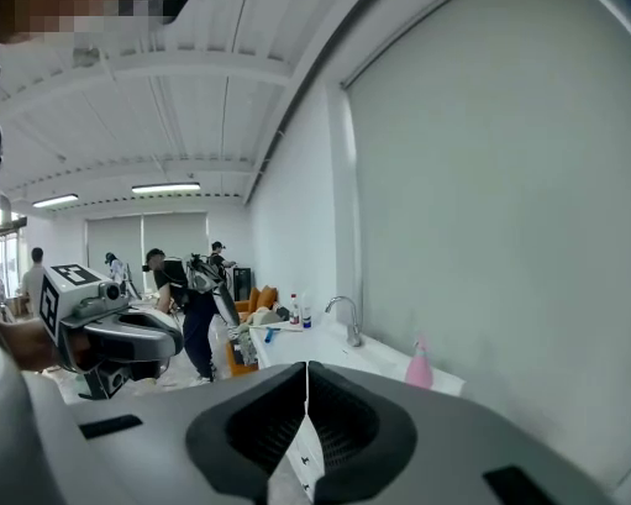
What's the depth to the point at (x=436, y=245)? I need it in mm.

About 744 mm

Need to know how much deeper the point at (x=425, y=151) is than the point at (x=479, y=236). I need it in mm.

About 185 mm

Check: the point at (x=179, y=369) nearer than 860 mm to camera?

No

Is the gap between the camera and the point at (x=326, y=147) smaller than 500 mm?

No

